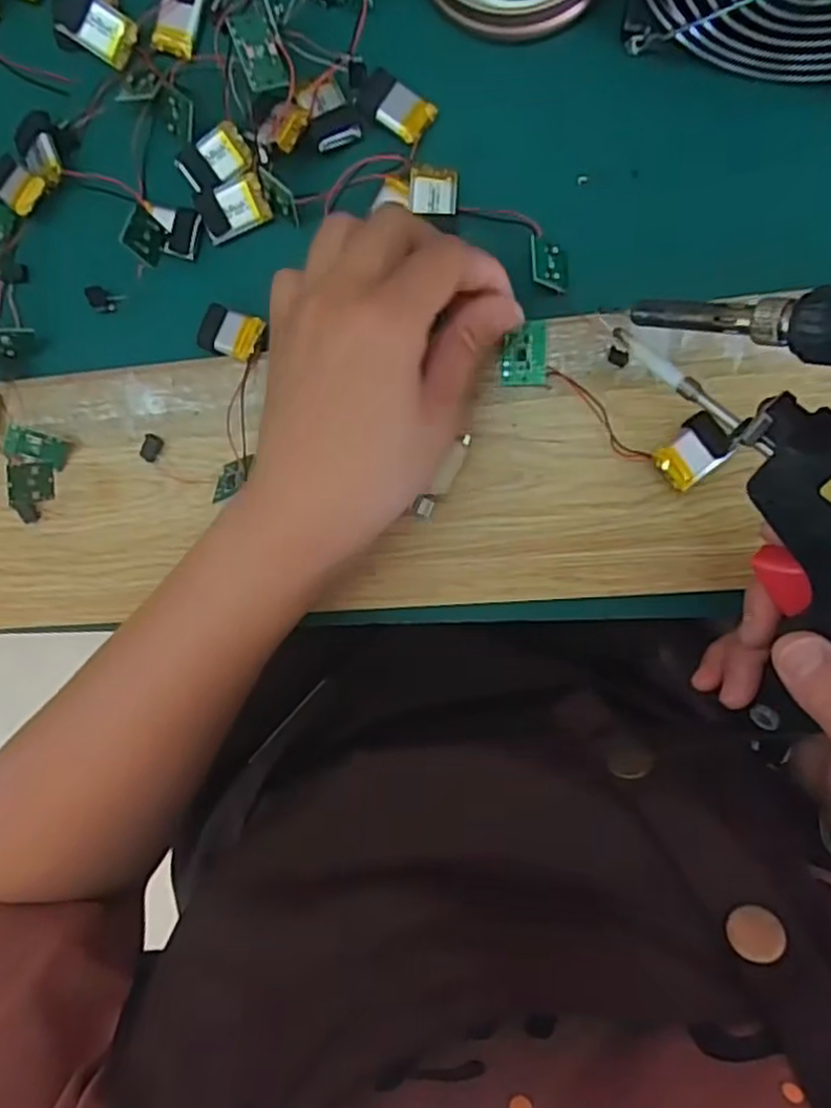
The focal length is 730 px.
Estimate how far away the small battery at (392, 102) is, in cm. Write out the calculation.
Endpoints: (362, 82), (429, 128)
Real size ≈ 3.5 cm
Size in pixels = √((429 − 362)² + (128 − 82)²) = 81 px
Distance from the camera = focal length × real size ÷ size in pixels = 730 × 3.5 ÷ 81 = 31.5 cm
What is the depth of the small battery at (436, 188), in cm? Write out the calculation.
Endpoints: (430, 167), (430, 217)
Real size ≈ 2.1 cm
Size in pixels = 217 − 167 = 50 px
Distance from the camera = focal length × real size ÷ size in pixels = 730 × 2.1 ÷ 50 = 30.7 cm
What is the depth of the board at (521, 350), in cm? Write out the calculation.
Endpoints: (525, 322), (525, 387)
Real size ≈ 2.7 cm
Size in pixels = 387 − 322 = 65 px
Distance from the camera = focal length × real size ÷ size in pixels = 730 × 2.7 ÷ 65 = 30.3 cm
